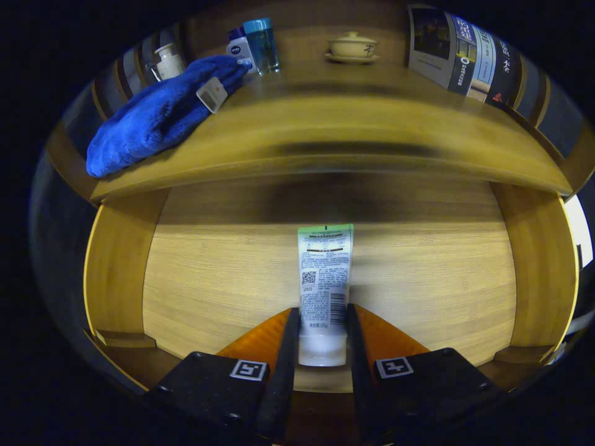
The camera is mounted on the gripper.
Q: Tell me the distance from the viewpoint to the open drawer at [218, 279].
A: The camera is 20.3cm from the open drawer at [218, 279].
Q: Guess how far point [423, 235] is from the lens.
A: Looks like 18.1cm.
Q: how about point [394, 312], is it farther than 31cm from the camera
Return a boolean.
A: False
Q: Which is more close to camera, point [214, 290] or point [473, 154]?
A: The closer one is point [473, 154].
